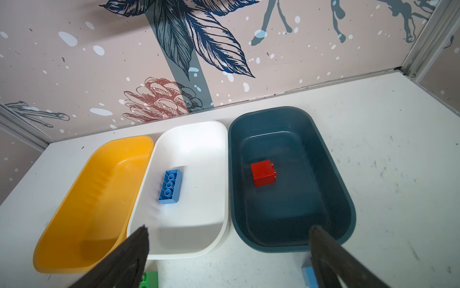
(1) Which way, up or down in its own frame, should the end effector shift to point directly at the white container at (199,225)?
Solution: Move the gripper down.
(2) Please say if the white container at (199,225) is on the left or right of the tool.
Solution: My answer: left.
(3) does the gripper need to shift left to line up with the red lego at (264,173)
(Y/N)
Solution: N.
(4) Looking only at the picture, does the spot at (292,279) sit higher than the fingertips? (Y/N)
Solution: N.
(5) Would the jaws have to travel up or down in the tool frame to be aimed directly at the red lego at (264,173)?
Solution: In the gripper's frame, pointing straight at the red lego at (264,173) requires the gripper to move down.
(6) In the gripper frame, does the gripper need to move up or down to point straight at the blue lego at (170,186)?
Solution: For pointing at the blue lego at (170,186), the required vertical shift in the gripper's frame is down.
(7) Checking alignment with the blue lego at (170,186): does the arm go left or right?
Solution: The answer is left.
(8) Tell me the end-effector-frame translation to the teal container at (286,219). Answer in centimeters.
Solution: It's 9.9 centimeters to the right, 14.4 centimeters down and 12.6 centimeters forward in the gripper's frame.
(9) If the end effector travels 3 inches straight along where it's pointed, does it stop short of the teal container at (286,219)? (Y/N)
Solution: Y.
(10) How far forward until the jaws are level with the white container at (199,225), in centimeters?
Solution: Around 13.8 centimeters forward.
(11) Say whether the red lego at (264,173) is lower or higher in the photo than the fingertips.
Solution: The red lego at (264,173) is higher in the photo.
